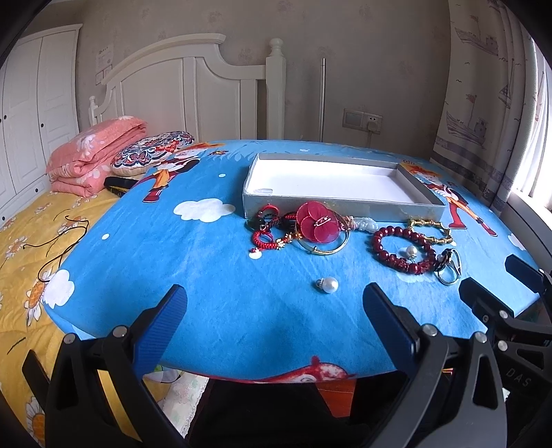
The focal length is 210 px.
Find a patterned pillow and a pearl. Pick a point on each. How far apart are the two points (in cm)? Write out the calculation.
Patterned pillow: at (133, 161), depth ≈ 61.1 cm
Pearl: at (328, 285), depth ≈ 16.9 cm
Difference in the image plane ≈ 61.9 cm
Depth difference = 61.1 - 16.9 = 44.2 cm
Distance = √(difference in the image plane² + depth difference²) = √(61.9² + 44.2²) = 76.1 cm
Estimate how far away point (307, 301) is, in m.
0.17
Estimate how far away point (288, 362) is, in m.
0.12
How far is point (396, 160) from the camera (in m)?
0.51
